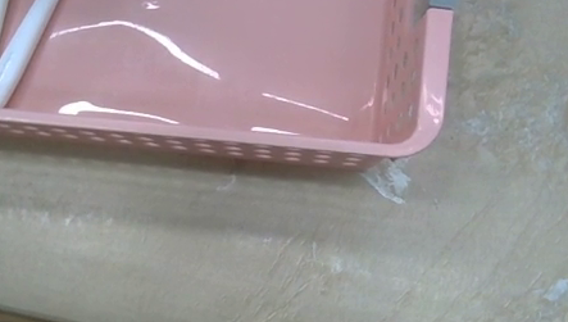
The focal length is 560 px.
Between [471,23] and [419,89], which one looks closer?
[419,89]

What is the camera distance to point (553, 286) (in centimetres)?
30.6

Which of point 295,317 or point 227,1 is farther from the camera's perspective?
point 227,1

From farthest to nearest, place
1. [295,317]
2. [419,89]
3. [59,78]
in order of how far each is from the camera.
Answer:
[59,78] → [295,317] → [419,89]

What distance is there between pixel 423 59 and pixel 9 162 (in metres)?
0.231

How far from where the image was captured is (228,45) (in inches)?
12.85

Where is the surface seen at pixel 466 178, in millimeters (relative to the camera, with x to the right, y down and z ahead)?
(101, 11, 316)

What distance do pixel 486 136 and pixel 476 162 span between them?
16 millimetres

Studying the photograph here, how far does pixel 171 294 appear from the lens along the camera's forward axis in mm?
300

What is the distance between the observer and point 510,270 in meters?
0.307

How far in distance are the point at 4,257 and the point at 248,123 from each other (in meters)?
0.157

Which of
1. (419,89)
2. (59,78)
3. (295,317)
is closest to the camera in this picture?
(419,89)

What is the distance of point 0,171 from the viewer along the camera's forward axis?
31.1 cm

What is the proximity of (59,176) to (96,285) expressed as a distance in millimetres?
66

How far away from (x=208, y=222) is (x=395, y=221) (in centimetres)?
10.4

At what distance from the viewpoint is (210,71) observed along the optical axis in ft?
1.061

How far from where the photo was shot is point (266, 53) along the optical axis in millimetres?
326

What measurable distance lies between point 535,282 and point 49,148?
0.282 m

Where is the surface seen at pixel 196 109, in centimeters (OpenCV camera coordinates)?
(-5.0, -2.9, 31.9)

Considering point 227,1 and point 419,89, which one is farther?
point 227,1

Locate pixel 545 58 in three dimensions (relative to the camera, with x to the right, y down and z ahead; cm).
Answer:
(14.8, -5.7, 33.1)

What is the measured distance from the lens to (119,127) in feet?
0.766

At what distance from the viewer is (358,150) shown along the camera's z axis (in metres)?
0.236
